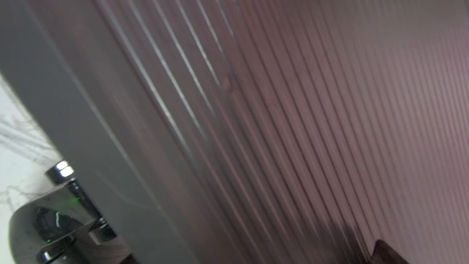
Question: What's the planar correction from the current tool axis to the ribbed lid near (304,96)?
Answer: Right 13 mm, up 59 mm.

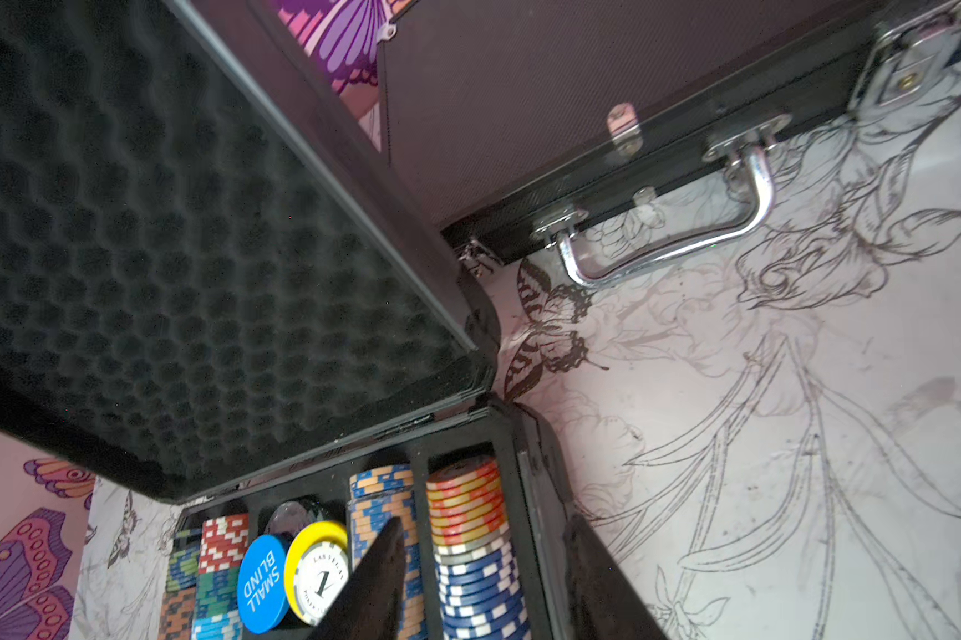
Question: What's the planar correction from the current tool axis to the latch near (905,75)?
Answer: Right 167 mm, up 105 mm.

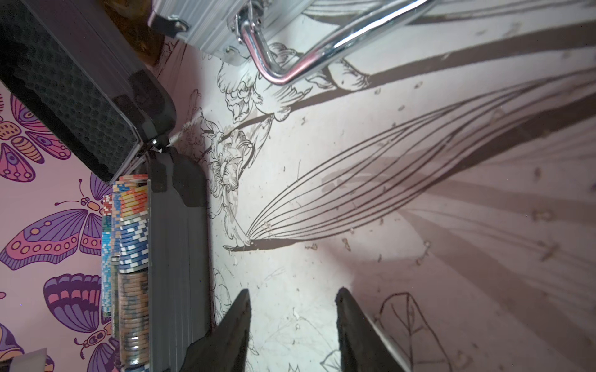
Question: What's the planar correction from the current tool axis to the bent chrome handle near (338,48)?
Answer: Right 20 mm, up 96 mm.

